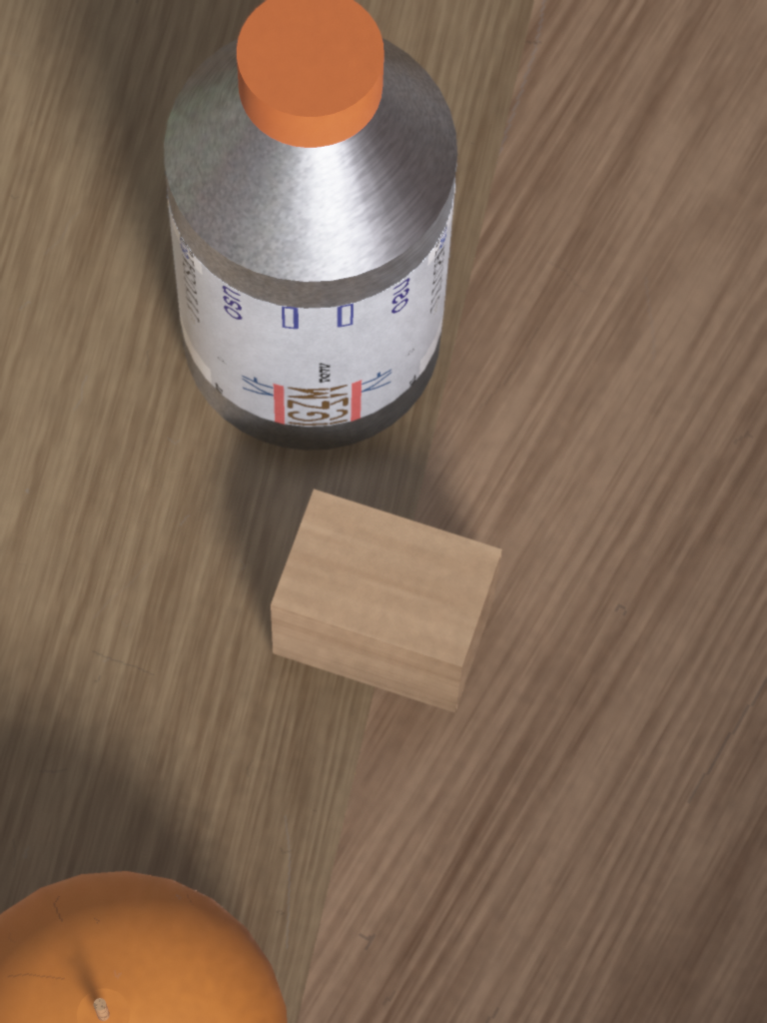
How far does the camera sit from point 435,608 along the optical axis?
65.6cm

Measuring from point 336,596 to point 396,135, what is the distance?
109mm

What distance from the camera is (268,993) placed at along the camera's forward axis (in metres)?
0.608

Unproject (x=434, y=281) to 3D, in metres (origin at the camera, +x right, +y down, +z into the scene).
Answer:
(0.012, -0.052, 0.657)

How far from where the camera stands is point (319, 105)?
0.588 m

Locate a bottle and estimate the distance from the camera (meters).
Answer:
(311, 225), 0.611 meters

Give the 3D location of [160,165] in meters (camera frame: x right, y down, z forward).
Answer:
(-0.056, -0.087, 0.733)

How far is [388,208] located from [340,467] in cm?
10.5

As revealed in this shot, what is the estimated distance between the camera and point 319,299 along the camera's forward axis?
62.7 centimetres

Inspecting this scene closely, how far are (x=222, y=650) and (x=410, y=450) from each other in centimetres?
6.8

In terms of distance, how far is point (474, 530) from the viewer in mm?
700

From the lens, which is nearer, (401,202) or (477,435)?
(401,202)

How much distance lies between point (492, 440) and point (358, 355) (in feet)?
0.204

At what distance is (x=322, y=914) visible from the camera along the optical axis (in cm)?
66.5

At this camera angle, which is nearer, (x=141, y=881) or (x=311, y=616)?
(x=141, y=881)

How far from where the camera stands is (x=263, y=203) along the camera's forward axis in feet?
2.003

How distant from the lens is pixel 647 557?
2.291ft

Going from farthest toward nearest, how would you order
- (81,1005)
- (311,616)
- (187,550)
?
(187,550) → (311,616) → (81,1005)
